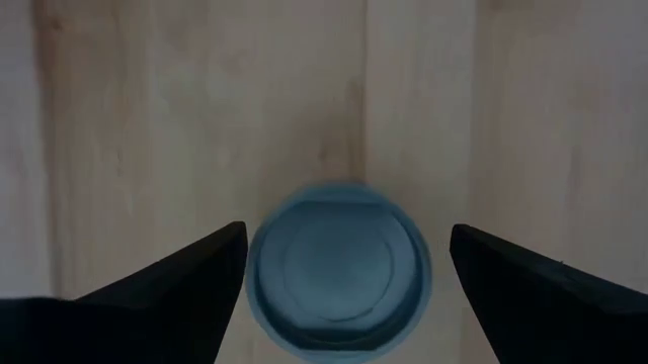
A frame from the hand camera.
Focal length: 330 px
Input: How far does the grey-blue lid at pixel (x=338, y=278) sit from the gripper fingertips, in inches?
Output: The gap is 0.8 in.
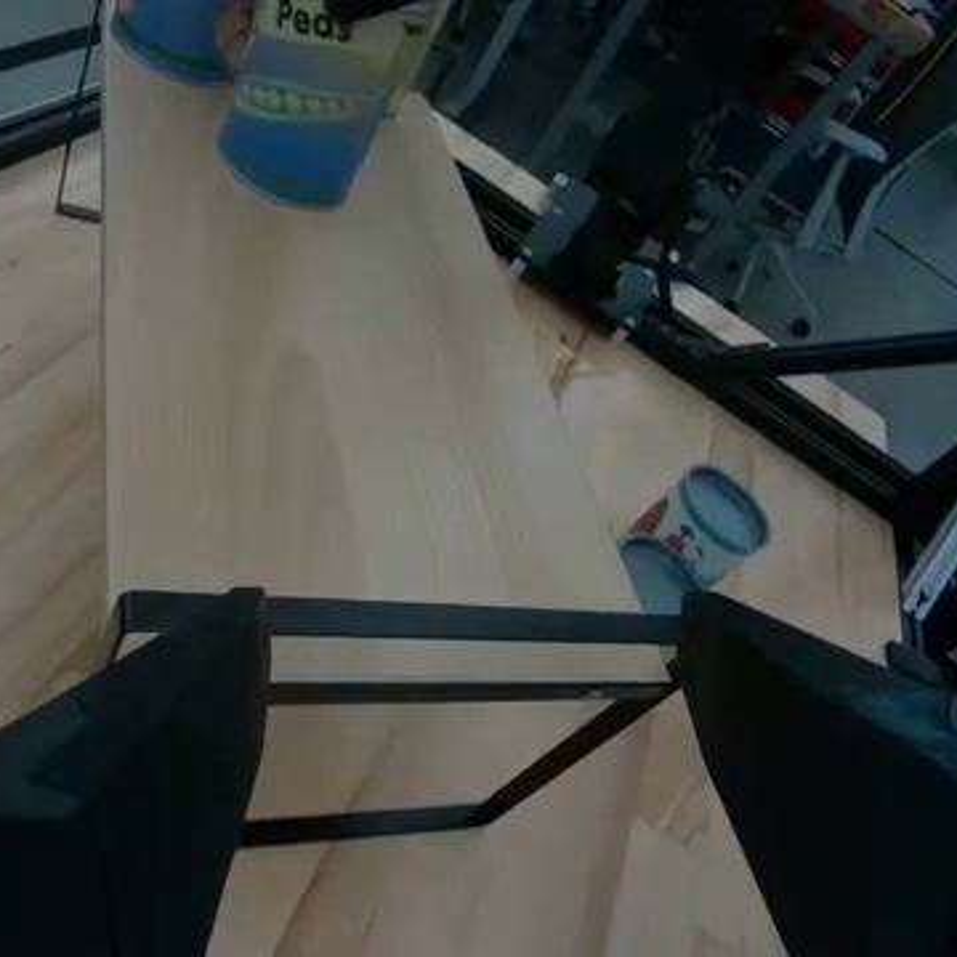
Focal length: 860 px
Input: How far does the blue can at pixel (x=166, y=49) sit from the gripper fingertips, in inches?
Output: The gap is 15.7 in.
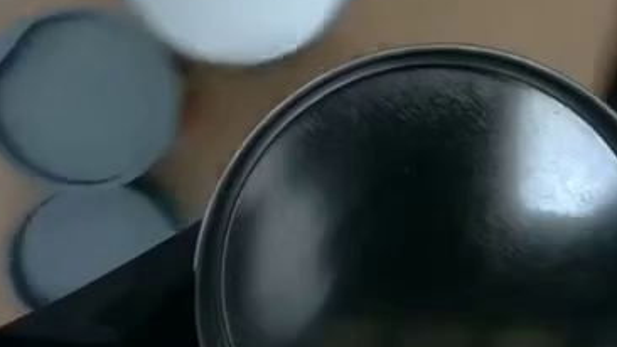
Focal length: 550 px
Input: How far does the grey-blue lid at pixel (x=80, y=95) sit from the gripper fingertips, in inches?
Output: The gap is 5.6 in.
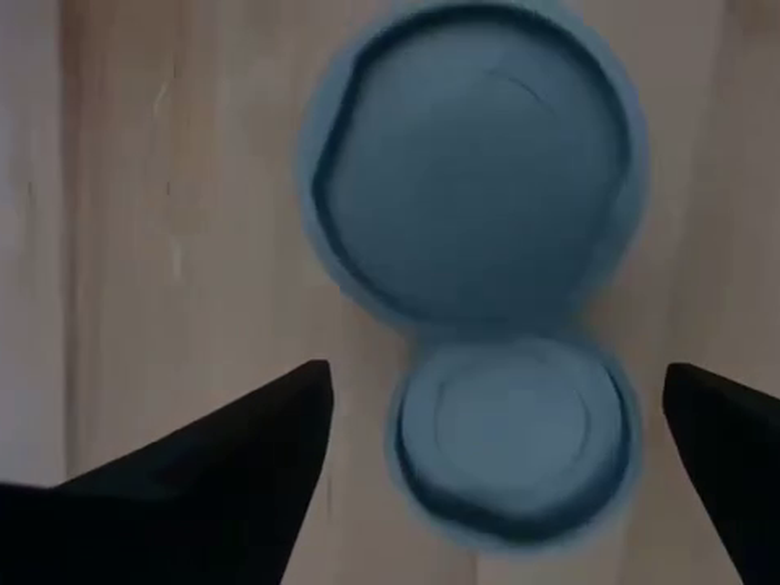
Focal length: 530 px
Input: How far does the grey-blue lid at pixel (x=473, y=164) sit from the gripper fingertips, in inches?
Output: The gap is 1.8 in.
